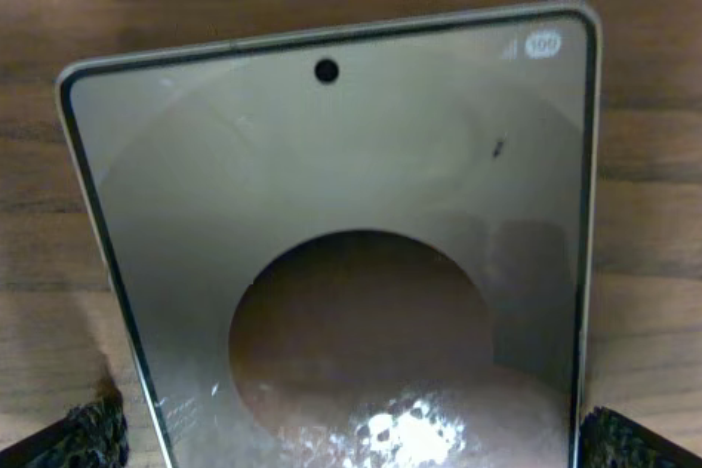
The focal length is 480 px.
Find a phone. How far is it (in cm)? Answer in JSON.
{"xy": [336, 172], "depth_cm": 7.3}
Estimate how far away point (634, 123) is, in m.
0.081
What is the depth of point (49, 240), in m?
0.082
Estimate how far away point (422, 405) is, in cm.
8.8
